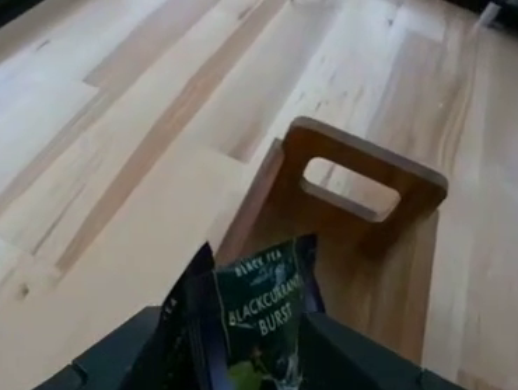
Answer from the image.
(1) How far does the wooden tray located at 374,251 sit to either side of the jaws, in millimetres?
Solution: Right: 72 millimetres
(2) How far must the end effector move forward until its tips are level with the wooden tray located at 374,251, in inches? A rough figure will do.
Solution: 4 inches
